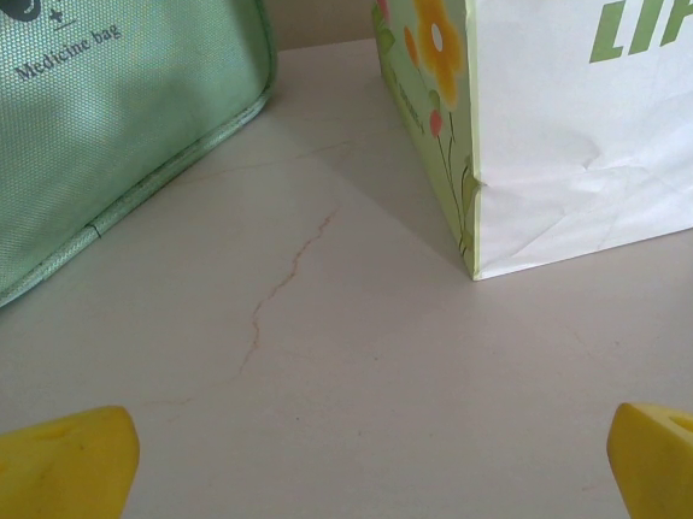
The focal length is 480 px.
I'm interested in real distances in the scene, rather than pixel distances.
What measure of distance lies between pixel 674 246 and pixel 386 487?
6.07 inches

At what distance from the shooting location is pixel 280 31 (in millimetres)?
423

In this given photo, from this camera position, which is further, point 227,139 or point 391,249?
point 227,139

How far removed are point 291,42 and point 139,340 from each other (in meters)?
0.319

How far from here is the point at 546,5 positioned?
119 millimetres

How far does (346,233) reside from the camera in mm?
238

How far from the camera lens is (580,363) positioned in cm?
16.8

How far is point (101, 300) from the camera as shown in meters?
0.239

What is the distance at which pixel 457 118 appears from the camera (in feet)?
0.522

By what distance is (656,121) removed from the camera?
14.9 centimetres

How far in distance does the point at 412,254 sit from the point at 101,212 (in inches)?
6.95

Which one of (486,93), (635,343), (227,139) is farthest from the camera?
(227,139)

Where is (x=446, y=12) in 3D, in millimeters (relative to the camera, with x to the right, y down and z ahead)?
(30, -73, 137)

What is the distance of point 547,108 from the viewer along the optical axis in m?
0.140

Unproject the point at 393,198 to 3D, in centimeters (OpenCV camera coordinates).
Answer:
(2.5, -3.2, 24.9)

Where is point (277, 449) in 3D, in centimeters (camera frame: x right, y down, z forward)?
(-2.4, 6.8, 16.9)

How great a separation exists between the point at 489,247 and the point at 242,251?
12.4cm

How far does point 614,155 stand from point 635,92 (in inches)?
0.94

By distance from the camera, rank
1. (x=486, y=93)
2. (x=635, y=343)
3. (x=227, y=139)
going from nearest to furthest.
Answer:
(x=486, y=93), (x=635, y=343), (x=227, y=139)

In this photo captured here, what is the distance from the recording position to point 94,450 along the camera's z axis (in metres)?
0.084

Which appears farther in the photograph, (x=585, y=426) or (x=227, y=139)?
(x=227, y=139)

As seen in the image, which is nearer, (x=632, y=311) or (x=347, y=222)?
(x=632, y=311)

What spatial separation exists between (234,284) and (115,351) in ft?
0.195
